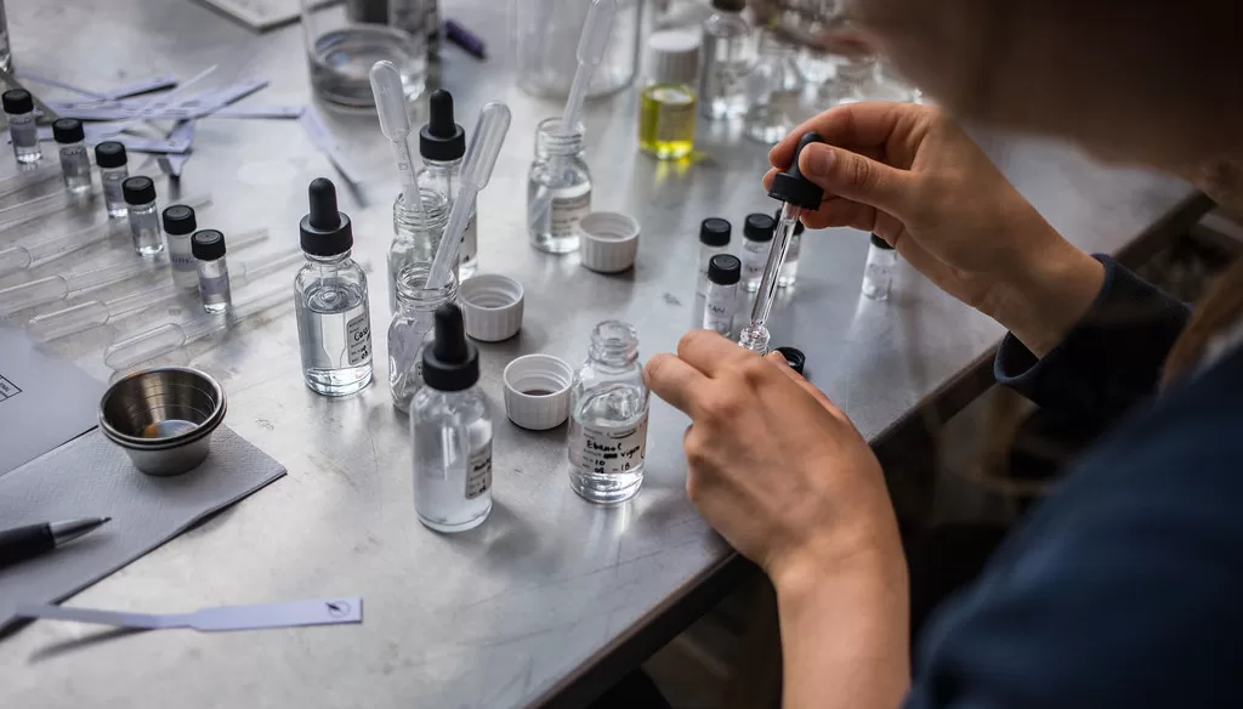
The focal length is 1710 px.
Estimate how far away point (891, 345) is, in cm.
85.8
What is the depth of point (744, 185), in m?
0.994
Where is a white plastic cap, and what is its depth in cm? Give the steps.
Location: (537, 391)
Endpoints: (534, 429), (539, 355)
Span in the image = √((539 − 534)² + (429 − 355)²) = 74 px
Physical span ≈ 3.4 cm
Distance from the camera = focal length × physical span / span in the image = 1710 × 3.4 / 74 = 78.6 cm
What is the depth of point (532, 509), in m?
0.739
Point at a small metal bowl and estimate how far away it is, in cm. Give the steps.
Location: (163, 418)
Endpoints: (100, 424), (223, 410)
Span in the image = √((223 − 100)² + (424 − 410)²) = 124 px
Physical span ≈ 5.5 cm
Distance from the camera = focal length × physical span / span in the image = 1710 × 5.5 / 124 = 75.8 cm
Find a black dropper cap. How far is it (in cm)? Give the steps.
Location: (450, 353)
Endpoints: (449, 304), (450, 391)
Span in the image = √((450 − 449)² + (391 − 304)²) = 87 px
Physical span ≈ 3.4 cm
Distance from the camera = focal length × physical span / span in the image = 1710 × 3.4 / 87 = 66.8 cm
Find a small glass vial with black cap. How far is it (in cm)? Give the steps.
Location: (450, 431)
Endpoints: (450, 304), (453, 529)
Span in the image = √((453 − 450)² + (529 − 304)²) = 225 px
Physical span ≈ 9.3 cm
Distance from the camera = focal length × physical span / span in the image = 1710 × 9.3 / 225 = 70.7 cm
